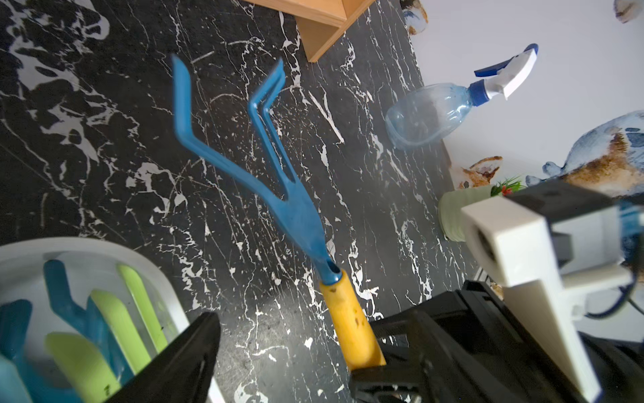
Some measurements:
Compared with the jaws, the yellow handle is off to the right.
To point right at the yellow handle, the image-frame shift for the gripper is down.
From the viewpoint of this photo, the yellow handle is 0.139 metres away.
